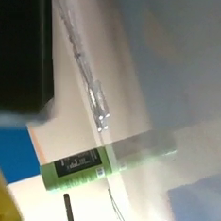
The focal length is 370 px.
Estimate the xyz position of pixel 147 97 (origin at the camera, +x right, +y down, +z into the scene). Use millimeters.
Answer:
(20, -7, 209)

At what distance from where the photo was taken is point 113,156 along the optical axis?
1.610ft

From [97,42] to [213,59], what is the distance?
0.734 ft

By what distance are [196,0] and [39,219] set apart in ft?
2.445

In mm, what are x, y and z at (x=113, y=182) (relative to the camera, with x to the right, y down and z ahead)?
(4, 125, 630)

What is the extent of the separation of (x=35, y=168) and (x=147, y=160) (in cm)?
55.1

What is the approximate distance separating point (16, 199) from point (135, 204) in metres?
0.436

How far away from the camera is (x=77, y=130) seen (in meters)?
0.781

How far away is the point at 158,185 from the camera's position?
24.8 cm

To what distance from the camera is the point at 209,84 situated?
122 millimetres

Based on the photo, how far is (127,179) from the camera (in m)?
0.413

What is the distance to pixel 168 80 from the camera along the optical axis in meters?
0.163

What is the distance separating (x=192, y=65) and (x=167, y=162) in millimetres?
90

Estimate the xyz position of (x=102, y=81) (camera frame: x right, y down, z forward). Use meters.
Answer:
(-0.009, -0.028, 0.375)

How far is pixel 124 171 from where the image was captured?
0.408 metres

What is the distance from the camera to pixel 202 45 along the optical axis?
11.9cm

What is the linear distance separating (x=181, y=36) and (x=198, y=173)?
0.060m

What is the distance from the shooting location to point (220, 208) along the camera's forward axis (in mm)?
144
